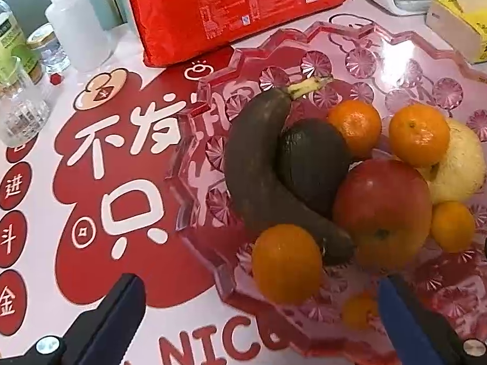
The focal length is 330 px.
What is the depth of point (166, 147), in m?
0.296
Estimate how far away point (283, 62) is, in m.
0.265
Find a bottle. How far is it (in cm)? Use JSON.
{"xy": [71, 15], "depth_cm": 31.8}
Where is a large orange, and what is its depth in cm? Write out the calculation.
Pixel: (287, 256)
Edges: (287, 224), (287, 304)
Size in pixels = 304 - 224 = 80 px
Physical size ≈ 3.8 cm
Depth = focal length × physical size / size in pixels = 330 × 3.8 / 80 = 15.7 cm
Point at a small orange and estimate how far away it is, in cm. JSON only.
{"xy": [419, 134], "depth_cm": 17.9}
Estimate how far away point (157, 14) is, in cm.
29.6
